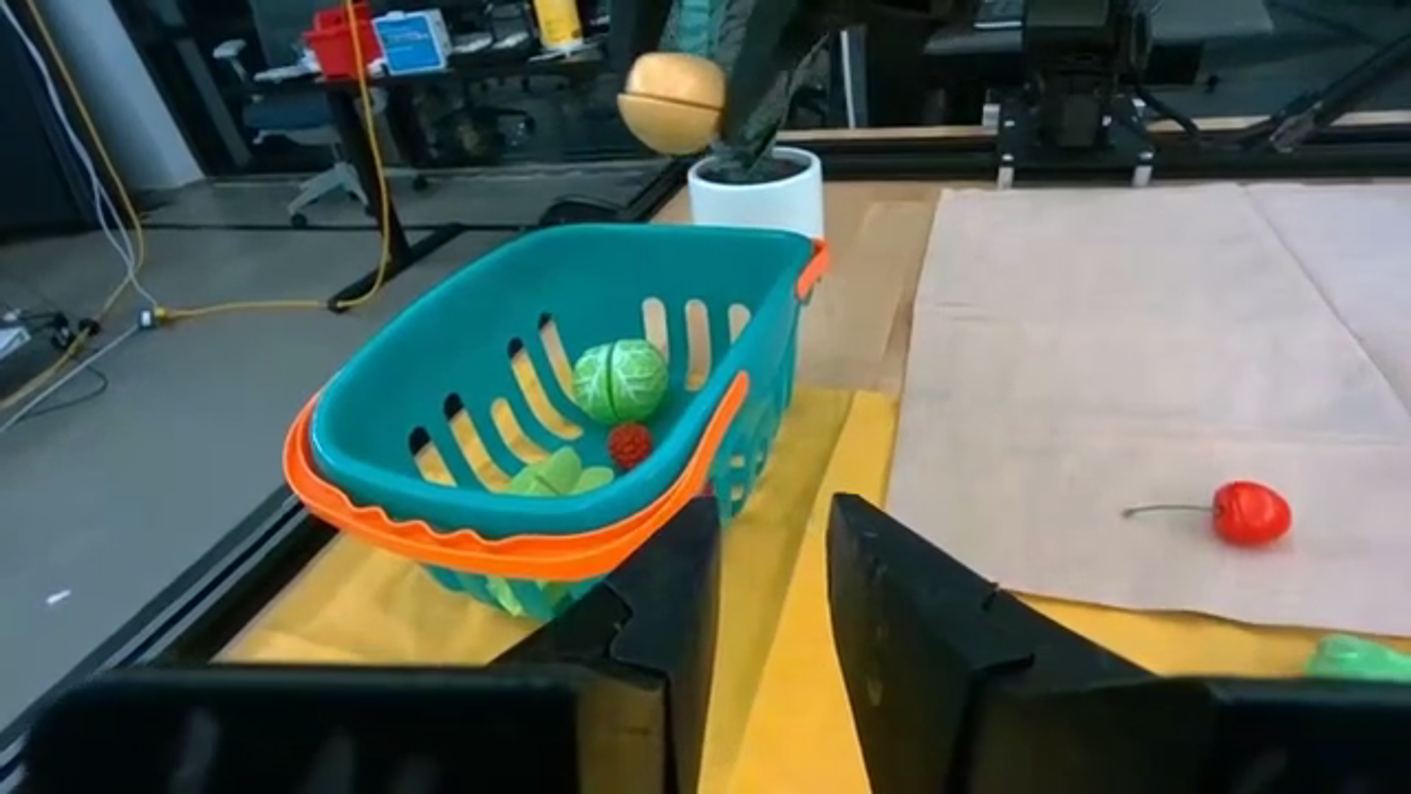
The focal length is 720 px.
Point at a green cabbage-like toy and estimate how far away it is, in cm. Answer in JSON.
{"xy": [622, 378], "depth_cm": 37.3}
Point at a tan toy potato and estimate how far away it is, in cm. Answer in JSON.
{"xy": [671, 100], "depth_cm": 28.4}
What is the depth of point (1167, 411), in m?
0.350
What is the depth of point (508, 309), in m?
0.366
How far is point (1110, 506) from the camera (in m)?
0.302
